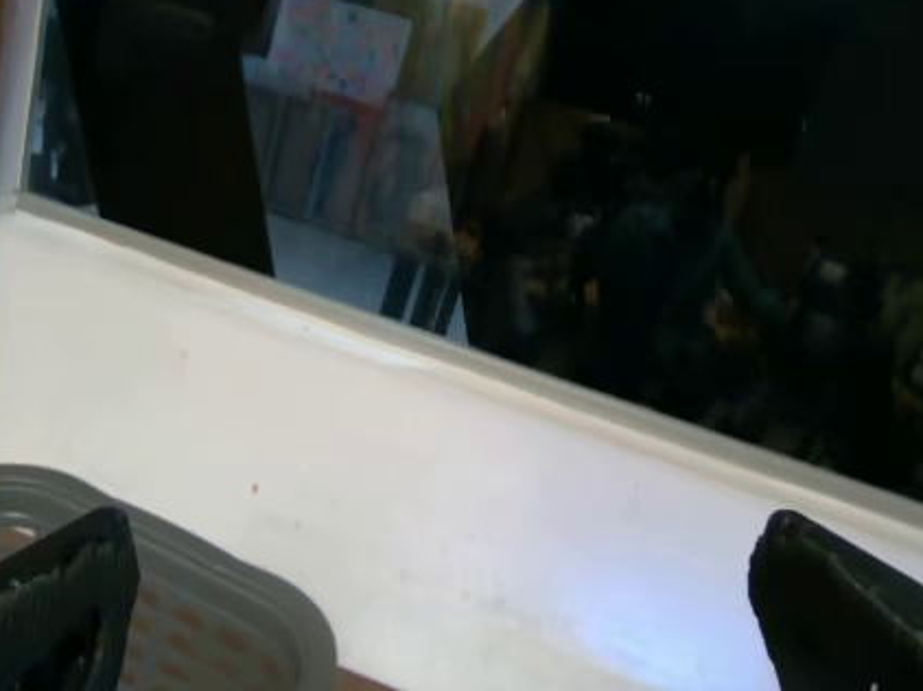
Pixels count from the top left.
Moving forward 4 in along where it's aimed, does the hand stay short of the large grey plastic basket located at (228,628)? -> Yes.
In the left-right direction, how far is the large grey plastic basket from the fingers, in inches? Use signs: + is left. -> 5.4
